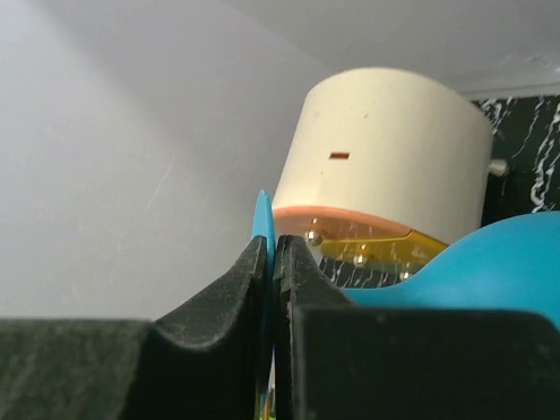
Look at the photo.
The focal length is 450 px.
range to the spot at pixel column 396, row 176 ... 0.422 meters
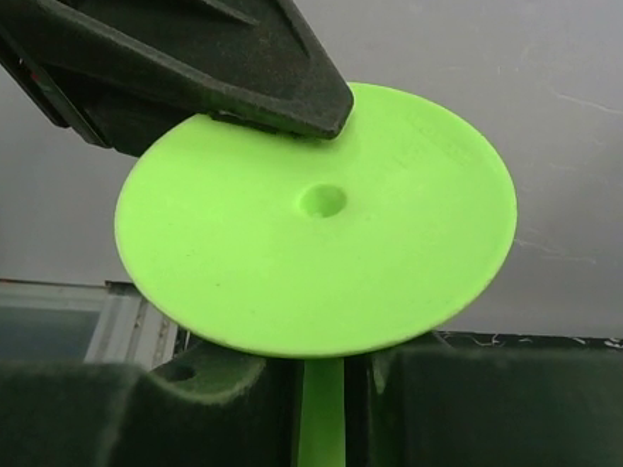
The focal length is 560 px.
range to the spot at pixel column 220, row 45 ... 0.129 meters
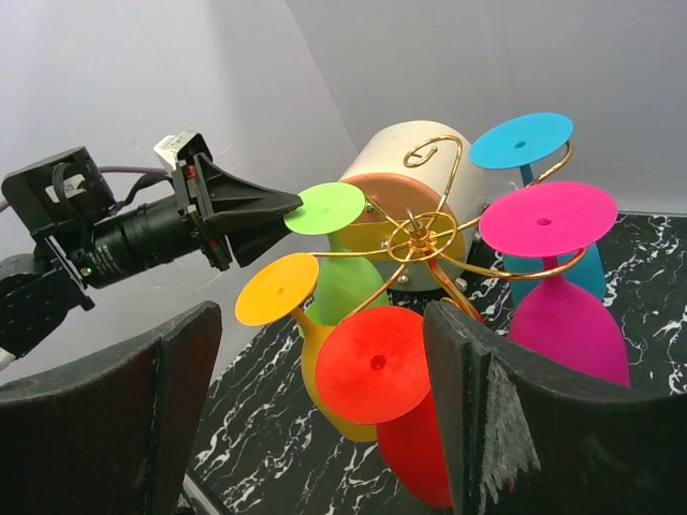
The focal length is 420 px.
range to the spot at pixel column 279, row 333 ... 0.840 meters
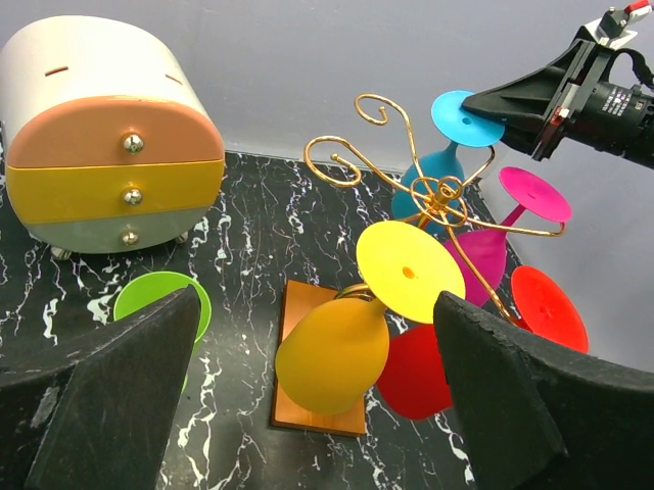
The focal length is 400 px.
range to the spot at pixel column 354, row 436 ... 0.516 meters
